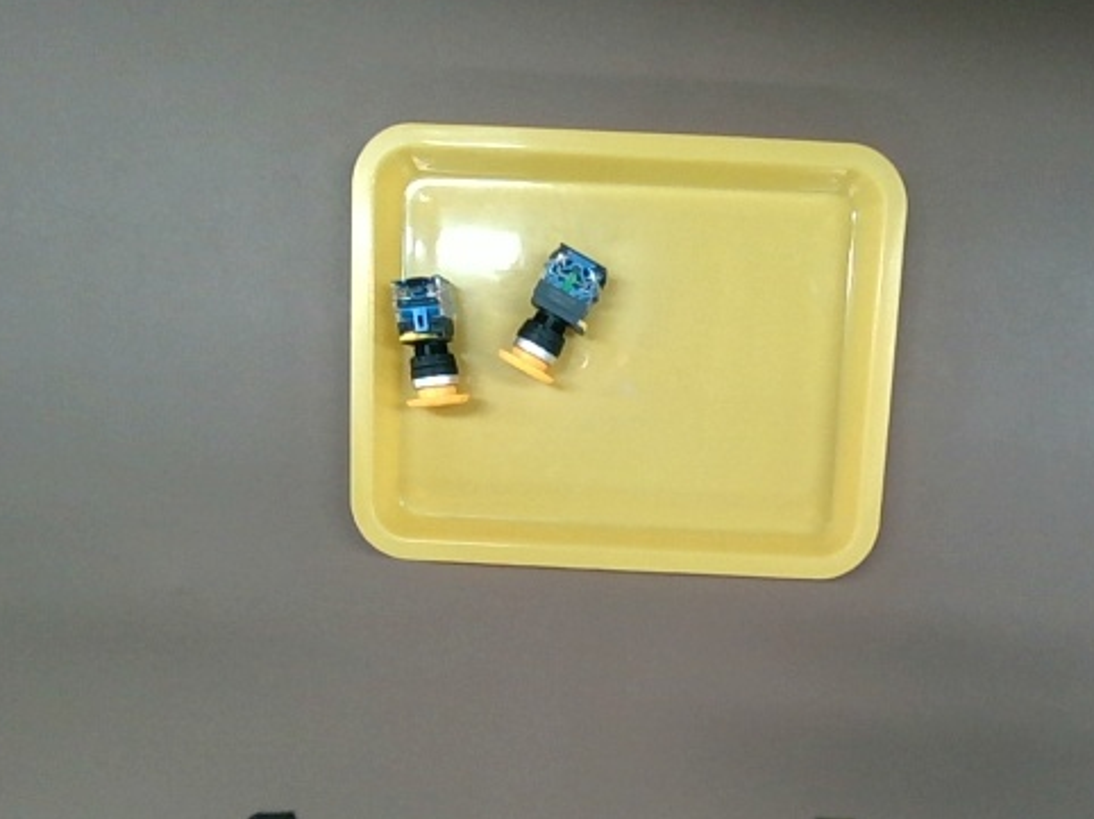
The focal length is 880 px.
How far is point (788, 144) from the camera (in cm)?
52.6
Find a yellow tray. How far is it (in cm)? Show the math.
Pixel: (618, 547)
Edges: (351, 339), (895, 364)
Span in pixels = √((895 - 351)² + (364 - 339)²) = 545 px
Actual span ≈ 33.7 cm
Distance = focal length × actual span / span in pixels = 880 × 33.7 / 545 = 54.4 cm
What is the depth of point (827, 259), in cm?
55.6
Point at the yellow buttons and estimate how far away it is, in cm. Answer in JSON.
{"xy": [425, 336], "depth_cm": 53.2}
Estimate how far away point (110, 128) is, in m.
0.55
